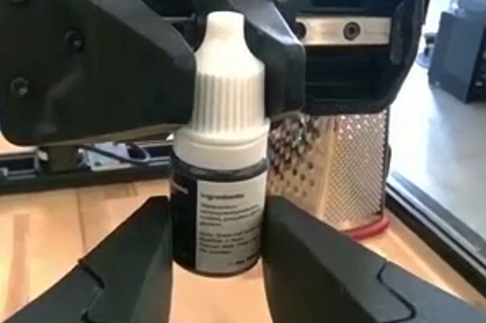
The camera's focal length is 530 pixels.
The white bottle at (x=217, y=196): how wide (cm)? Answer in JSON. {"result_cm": 1.7}
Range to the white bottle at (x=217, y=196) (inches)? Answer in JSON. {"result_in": 3.7}
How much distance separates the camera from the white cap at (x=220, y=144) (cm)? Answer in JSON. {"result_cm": 9.1}
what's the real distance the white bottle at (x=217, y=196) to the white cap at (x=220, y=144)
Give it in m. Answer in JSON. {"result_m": 0.010}
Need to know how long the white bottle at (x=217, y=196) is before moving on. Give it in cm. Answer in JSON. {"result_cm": 4.8}
